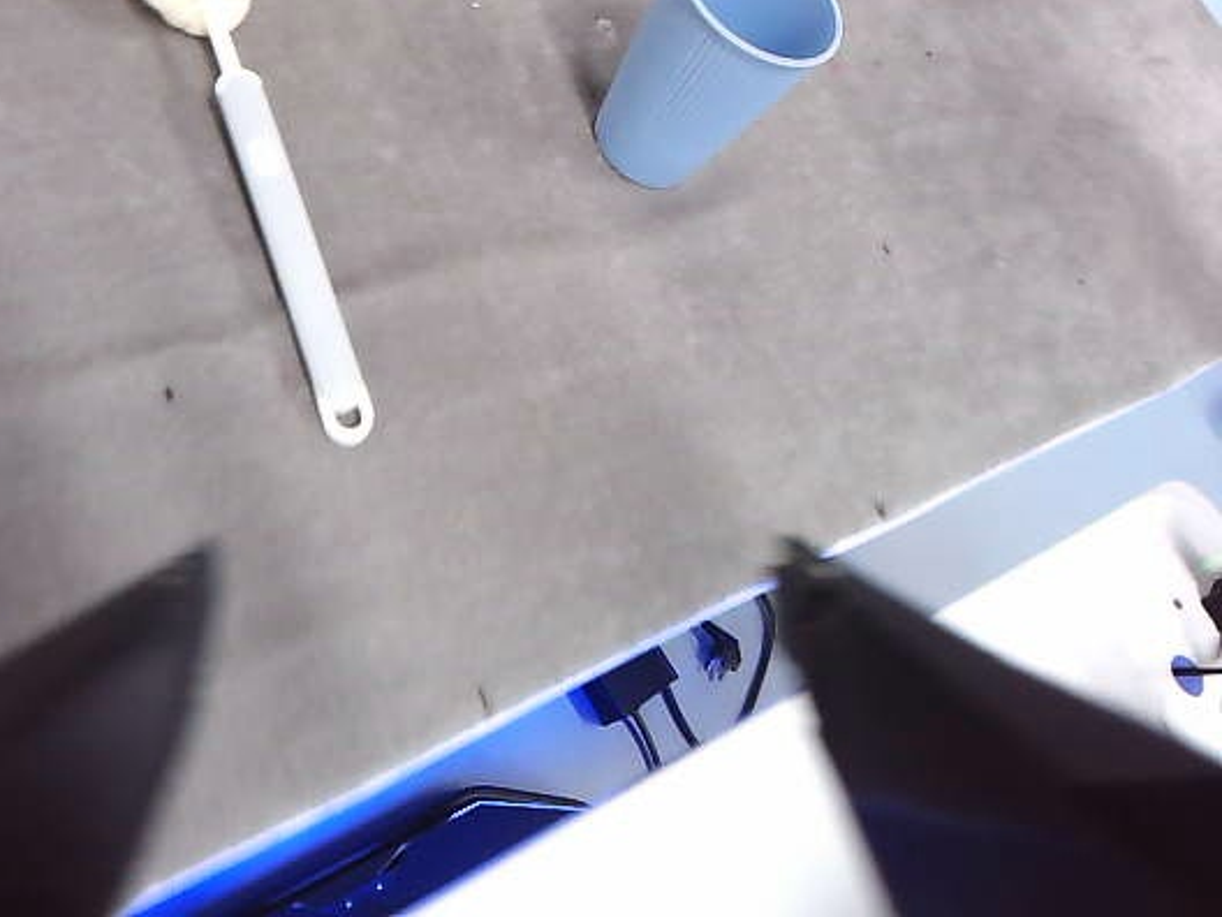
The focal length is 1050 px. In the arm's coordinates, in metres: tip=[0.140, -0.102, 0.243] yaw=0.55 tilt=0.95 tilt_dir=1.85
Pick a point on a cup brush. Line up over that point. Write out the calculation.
Cup brush: pixel (239, 107)
Going straight down, the gripper lands at: (230, 826)
Offset right in the picture ≈ -0.033 m
Offset up in the picture ≈ 0.268 m
Picture right, in the arm's axes = (cos(yaw), sin(yaw)) = (cos(0.55), sin(0.55)) = (0.853, 0.523)
Picture up, in the arm's axes = (-sin(yaw), cos(yaw)) = (-0.523, 0.853)
Move = offset right × picture right + offset up × picture up = -0.033 × (0.853, 0.523) + 0.268 × (-0.523, 0.853) = (-0.168, 0.211) m
Target = tip + move = (0.140, -0.102) + (-0.168, 0.211) = (-0.028, 0.109) m
Length of the move = √((-0.168)² + 0.211²) = 0.270 m
Lined up to begin with (within 0.02 m)? 0.270 ≥ 0.02, so no
